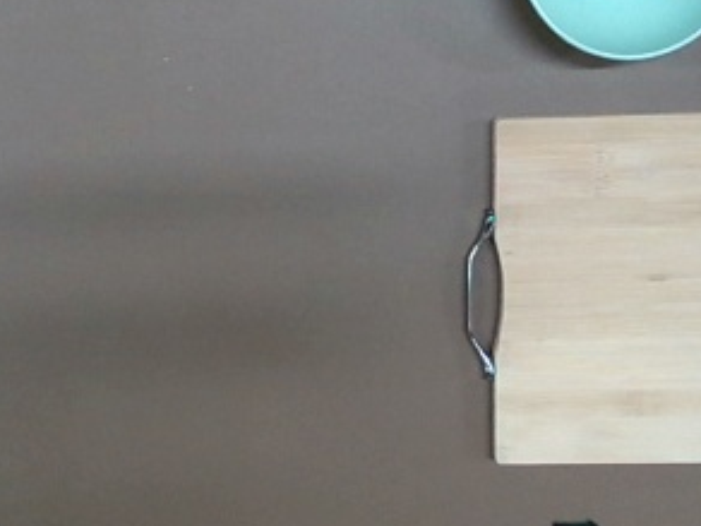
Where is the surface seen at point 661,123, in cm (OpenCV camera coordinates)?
(20.0, -9.0, 59.4)

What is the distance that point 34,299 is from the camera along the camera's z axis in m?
0.64

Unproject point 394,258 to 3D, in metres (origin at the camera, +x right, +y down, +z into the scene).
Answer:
(0.030, -0.004, 0.627)

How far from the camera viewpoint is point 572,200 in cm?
60.8

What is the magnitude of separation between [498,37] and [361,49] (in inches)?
3.48

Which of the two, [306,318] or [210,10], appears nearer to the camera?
[210,10]

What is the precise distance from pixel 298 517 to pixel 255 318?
0.489 feet

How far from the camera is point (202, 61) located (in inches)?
23.66

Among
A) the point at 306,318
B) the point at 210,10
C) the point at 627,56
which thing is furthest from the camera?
the point at 306,318

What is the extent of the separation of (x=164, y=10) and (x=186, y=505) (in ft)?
1.14

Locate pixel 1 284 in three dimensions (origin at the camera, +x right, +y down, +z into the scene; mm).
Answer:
(-242, 14, 642)

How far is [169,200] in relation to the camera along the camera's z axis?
62.3cm

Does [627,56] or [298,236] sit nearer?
[627,56]

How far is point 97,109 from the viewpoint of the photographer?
611 mm

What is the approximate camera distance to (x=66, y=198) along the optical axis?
626 mm

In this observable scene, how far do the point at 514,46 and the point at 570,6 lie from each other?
0.04 metres

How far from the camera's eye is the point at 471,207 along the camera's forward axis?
0.62 metres

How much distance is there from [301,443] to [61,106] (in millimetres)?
283

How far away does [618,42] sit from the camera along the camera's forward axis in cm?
56.1

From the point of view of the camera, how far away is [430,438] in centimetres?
65.5

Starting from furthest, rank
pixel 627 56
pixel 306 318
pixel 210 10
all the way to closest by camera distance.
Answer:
pixel 306 318 → pixel 210 10 → pixel 627 56

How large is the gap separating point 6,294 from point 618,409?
16.82 inches
